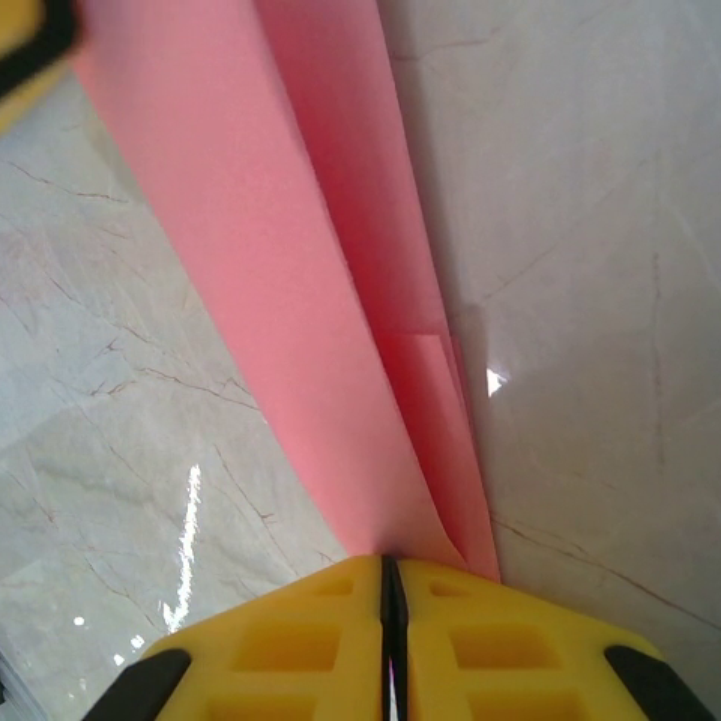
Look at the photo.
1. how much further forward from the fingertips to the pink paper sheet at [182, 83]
0.020 m
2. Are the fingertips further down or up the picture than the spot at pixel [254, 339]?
down
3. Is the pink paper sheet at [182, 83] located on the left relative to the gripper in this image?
yes
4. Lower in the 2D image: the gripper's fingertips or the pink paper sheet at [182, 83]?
the gripper's fingertips
